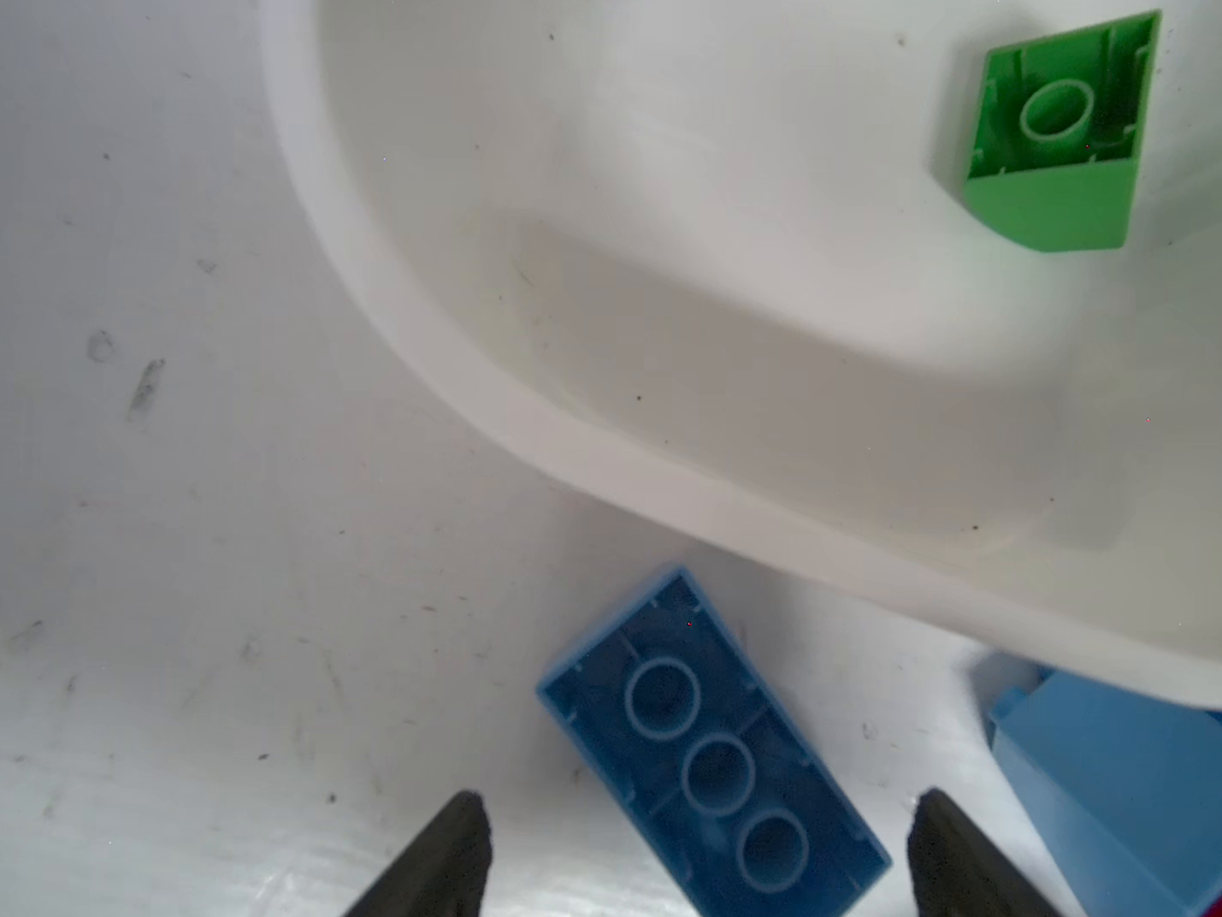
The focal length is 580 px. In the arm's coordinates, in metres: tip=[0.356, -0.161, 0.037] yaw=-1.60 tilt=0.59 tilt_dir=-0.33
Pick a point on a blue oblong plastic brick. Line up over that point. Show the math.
Blue oblong plastic brick: at (661, 701)
Going straight down, the gripper lands at: (683, 803)
Offset right in the picture ≈ -0.003 m
Offset up in the picture ≈ 0.016 m
Picture right, in the arm's axes = (cos(yaw), sin(yaw)) = (cos(-1.60), sin(-1.60)) = (-0.029, -1.000)
Picture up, in the arm's axes = (-sin(yaw), cos(yaw)) = (1.000, -0.029)
Move = offset right × picture right + offset up × picture up = -0.003 × (-0.029, -1.000) + 0.016 × (1.000, -0.029) = (0.016, 0.003) m
Goal = tip + move = (0.356, -0.161) + (0.016, 0.003) = (0.372, -0.158) m
Distance to move = √(0.016² + 0.003²) = 0.016 m
Lined up already (within 0.02 m)? 0.016 < 0.02, so yes
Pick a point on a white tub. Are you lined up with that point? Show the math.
White tub: at (1157, 463)
Going straight down, the gripper lands at: (683, 803)
Offset right in the picture ≈ 0.098 m
Offset up in the picture ≈ 0.057 m
Picture right, in the arm's axes = (cos(yaw), sin(yaw)) = (cos(-1.60), sin(-1.60)) = (-0.029, -1.000)
Picture up, in the arm's axes = (-sin(yaw), cos(yaw)) = (1.000, -0.029)
Move = offset right × picture right + offset up × picture up = 0.098 × (-0.029, -1.000) + 0.057 × (1.000, -0.029) = (0.054, -0.100) m
Goal = tip + move = (0.356, -0.161) + (0.054, -0.100) = (0.410, -0.261) m
Distance to move = √(0.054² + (-0.100)²) = 0.114 m
Lined up (within 0.02 m)? 0.114 ≥ 0.02, so no
